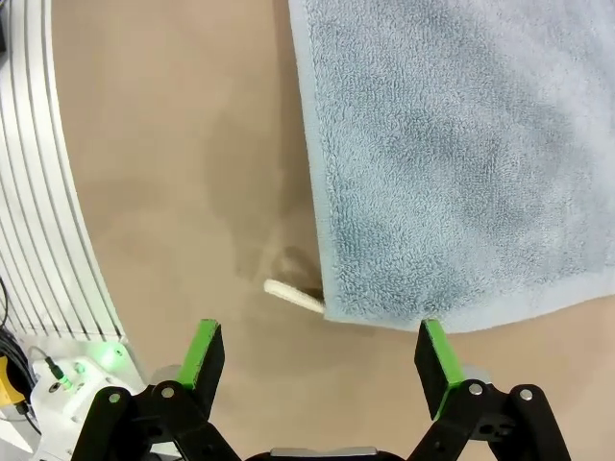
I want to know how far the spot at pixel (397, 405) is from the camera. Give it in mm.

Close to 195 millimeters.

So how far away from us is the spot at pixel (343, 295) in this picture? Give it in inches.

6.4 inches from the camera.

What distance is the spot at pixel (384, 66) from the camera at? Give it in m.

Close to 0.124 meters.

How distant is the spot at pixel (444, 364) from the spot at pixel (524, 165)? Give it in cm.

Roughly 9.7 centimeters in a straight line.

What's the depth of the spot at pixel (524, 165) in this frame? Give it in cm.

13.5 centimeters, roughly.

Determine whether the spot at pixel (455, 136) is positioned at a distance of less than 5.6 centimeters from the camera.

No.

